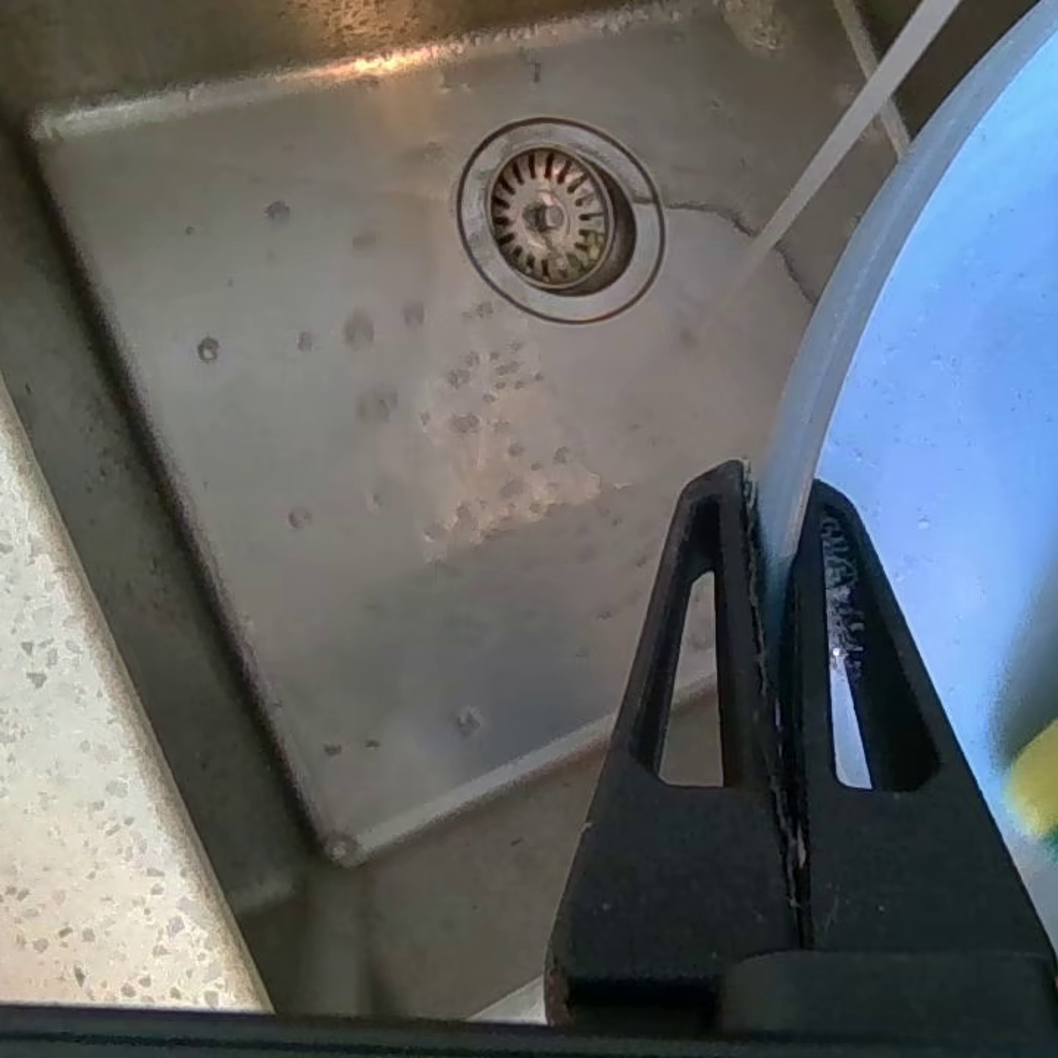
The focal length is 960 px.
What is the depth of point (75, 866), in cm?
23.8
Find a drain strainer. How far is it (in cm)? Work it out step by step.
Position in the image: (557, 203)
Edges: (460, 221), (660, 221)
Span in pixels = 660 - 460 = 200 px
Physical span ≈ 11.6 cm
Depth = focal length × physical span / span in pixels = 960 × 11.6 / 200 = 55.7 cm
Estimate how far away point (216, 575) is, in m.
0.448
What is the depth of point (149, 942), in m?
0.241
